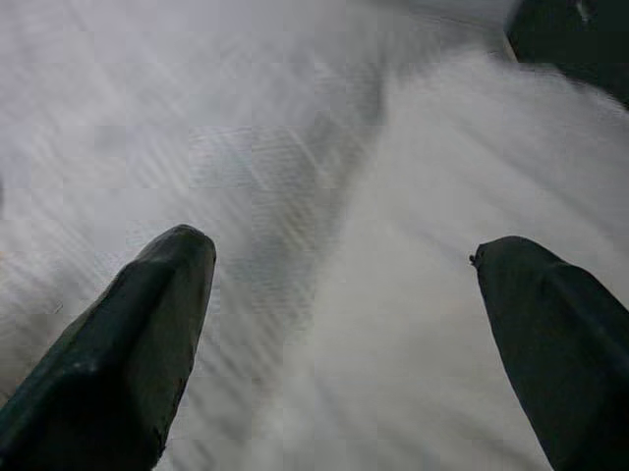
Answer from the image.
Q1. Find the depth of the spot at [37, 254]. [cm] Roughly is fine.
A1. ~38 cm

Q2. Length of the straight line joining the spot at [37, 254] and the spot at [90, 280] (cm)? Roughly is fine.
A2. ~6 cm

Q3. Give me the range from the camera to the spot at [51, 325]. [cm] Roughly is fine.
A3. ~34 cm

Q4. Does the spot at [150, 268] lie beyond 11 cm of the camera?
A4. no

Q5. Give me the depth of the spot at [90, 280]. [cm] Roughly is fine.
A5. ~38 cm

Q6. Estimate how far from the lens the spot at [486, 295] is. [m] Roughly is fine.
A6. ~0.10 m

